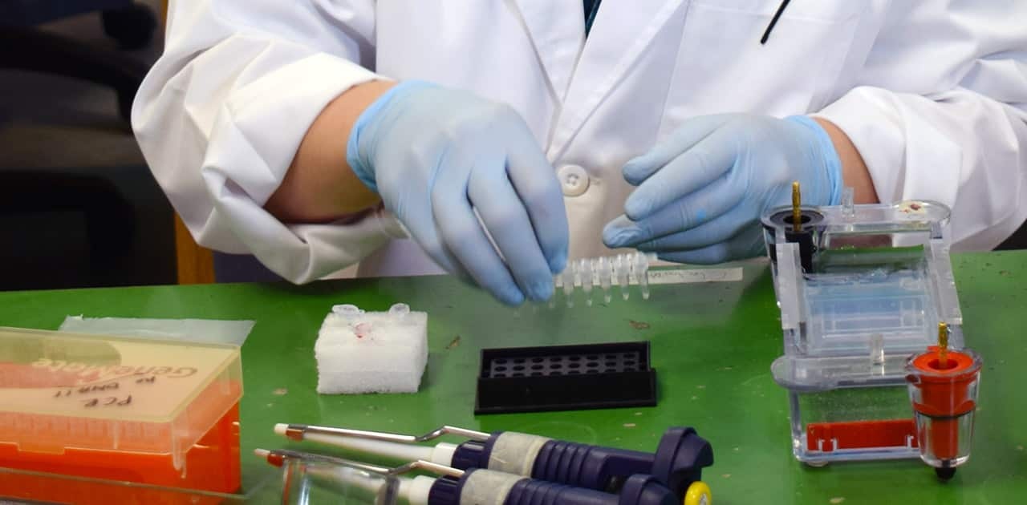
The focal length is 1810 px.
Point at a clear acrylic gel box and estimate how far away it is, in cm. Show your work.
Location: (858, 321)
Edges: (842, 459), (871, 207)
Size in the image = sqrt((871 - 842)^2 + (459 - 207)^2) = 254 px
Real size ≈ 13.7 cm
Depth = focal length * real size / size in the image = 1810 * 13.7 / 254 = 97.6 cm
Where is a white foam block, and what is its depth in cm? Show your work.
Location: (371, 351)
Edges: (315, 357), (428, 344)
Size in the image = sqrt((428 - 315)^2 + (357 - 344)^2) = 114 px
Real size ≈ 6.7 cm
Depth = focal length * real size / size in the image = 1810 * 6.7 / 114 = 106.4 cm
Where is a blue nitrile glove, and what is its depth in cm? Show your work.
Location: (722, 186)
Edges: (603, 233), (831, 143)
Size in the image = sqrt((831 - 603)^2 + (233 - 143)^2) = 245 px
Real size ≈ 15.7 cm
Depth = focal length * real size / size in the image = 1810 * 15.7 / 245 = 116.0 cm
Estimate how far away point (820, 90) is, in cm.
131.7
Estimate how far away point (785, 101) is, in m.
1.317
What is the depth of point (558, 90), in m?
1.307
